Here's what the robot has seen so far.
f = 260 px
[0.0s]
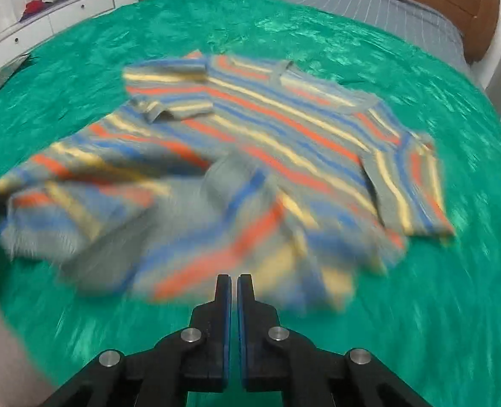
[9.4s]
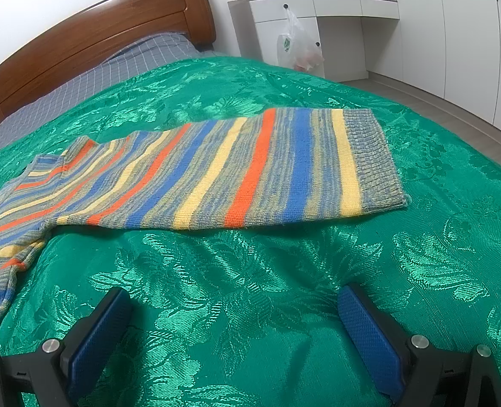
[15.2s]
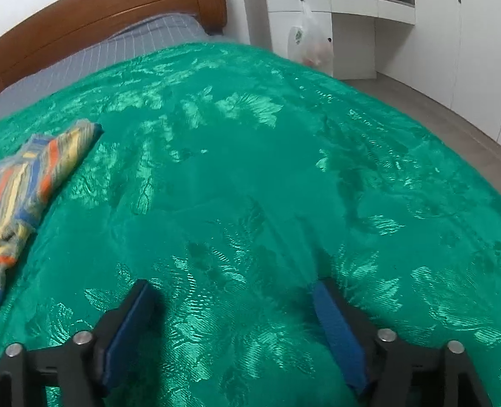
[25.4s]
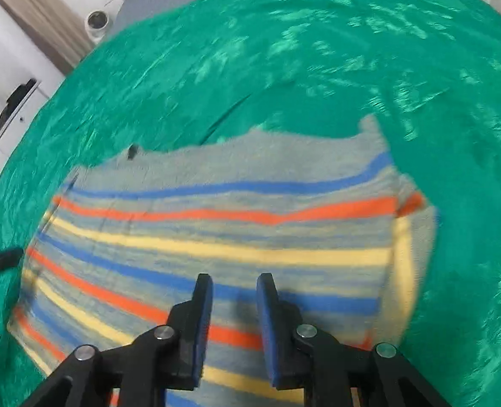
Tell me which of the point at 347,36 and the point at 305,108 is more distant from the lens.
Farther: the point at 347,36

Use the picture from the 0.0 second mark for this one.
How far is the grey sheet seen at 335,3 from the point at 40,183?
About 134 cm.

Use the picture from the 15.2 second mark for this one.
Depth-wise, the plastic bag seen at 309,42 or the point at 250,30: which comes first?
The plastic bag seen at 309,42, it seems.

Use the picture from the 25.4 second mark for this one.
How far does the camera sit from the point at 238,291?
Looks like 14 cm.

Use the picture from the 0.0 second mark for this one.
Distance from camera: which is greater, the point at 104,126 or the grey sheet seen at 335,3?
I think the grey sheet seen at 335,3.

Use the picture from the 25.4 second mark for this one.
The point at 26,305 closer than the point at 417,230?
no

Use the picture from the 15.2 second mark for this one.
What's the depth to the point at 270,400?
The depth is 7 cm.

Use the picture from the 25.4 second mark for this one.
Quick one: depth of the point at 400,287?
The point at 400,287 sits about 11 cm away.

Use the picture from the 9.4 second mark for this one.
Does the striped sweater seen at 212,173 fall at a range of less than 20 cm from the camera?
yes

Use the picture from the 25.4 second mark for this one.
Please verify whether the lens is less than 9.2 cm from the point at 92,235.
no

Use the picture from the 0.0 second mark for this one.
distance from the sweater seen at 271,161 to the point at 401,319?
I'd say 19 cm.

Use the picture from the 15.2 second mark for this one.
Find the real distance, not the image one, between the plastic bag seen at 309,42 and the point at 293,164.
Straight line: 141 cm.

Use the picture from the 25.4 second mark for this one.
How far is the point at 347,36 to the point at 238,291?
I'd say 28 cm.

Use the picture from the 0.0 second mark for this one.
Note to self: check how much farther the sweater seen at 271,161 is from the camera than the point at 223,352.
19 cm farther.

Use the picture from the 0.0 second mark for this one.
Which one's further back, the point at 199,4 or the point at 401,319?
The more distant is the point at 199,4.

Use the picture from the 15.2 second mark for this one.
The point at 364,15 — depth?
Roughly 121 cm.

